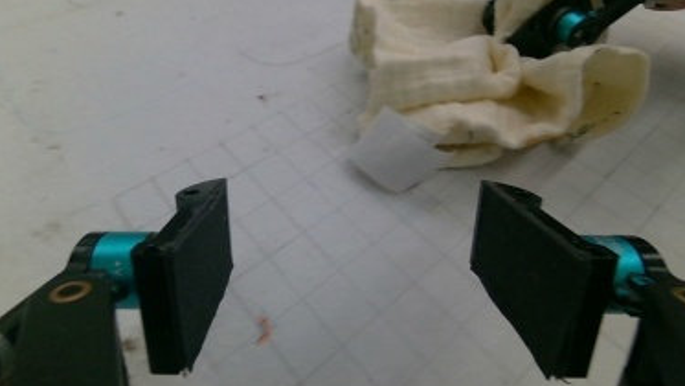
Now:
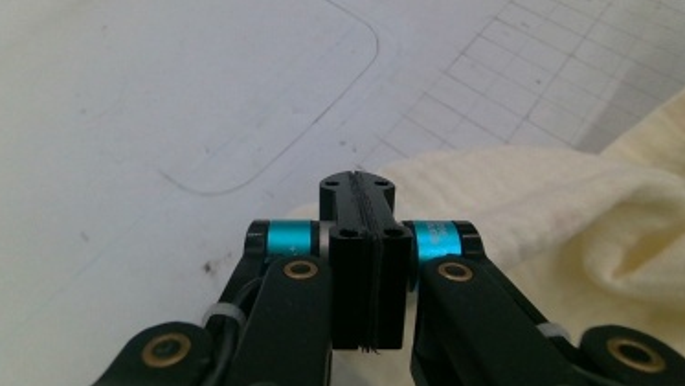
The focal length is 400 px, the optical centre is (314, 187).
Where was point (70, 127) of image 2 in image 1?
[183, 24]
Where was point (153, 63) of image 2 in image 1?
[244, 1]
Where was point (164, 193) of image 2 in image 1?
[239, 60]
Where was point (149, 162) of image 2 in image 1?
[232, 45]
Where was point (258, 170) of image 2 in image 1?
[305, 56]
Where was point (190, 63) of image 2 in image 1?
[269, 3]
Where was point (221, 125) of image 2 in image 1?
[284, 34]
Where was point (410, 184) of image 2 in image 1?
hidden
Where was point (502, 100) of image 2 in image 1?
hidden
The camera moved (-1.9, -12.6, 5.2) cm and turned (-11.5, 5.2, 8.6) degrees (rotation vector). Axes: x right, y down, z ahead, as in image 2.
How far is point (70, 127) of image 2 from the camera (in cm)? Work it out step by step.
Same point in image 1: (183, 24)
Lens distortion: small
Corrected for the turn = (183, 24) rotated by (11.5, -5.2, -8.6) degrees = (91, -60)
Parallax in y = -60 - 127 = -187 px
Pixels from centre = -60 - 187 = -247 px
Depth = (focal length * move down - pixels from centre * move ahead) / parallax = (400 * (-12.6) - (-247) * 5.2) / (-187) = (-5040 - (-1284.4)) / (-187) = -3755.6 / (-187) = 20.1 cm
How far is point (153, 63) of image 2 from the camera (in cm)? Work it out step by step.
Same point in image 1: (244, 1)
Lens distortion: small
Corrected for the turn = (244, 1) rotated by (11.5, -5.2, -8.6) degrees = (156, -96)
Parallax in y = -96 - 63 = -159 px
Pixels from centre = -96 - 187 = -283 px
Depth = (focal length * move down - pixels from centre * move ahead) / parallax = (400 * (-12.6) - (-283) * 5.2) / (-159) = (-5040 - (-1471.6)) / (-159) = -3568.4 / (-159) = 22.4 cm
